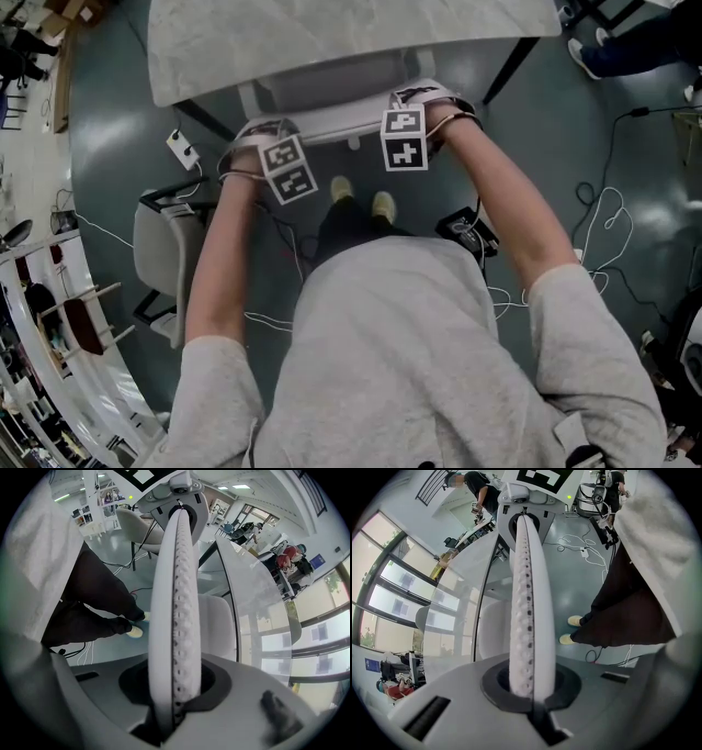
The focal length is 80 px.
> Find the depth of the spot at pixel (561, 568). In centimeters, please. Spell it out.
one hundred three centimetres
> Along the viewing direction, how far away is the spot at pixel (533, 604) in centimeters? Spell it out.
six centimetres
> farther from camera: the spot at pixel (575, 573) than the spot at pixel (497, 577)? Answer yes or no.
no
> Could you estimate how far the spot at pixel (568, 576) is from the camera in centimeters? Spell it out.
ninety-seven centimetres
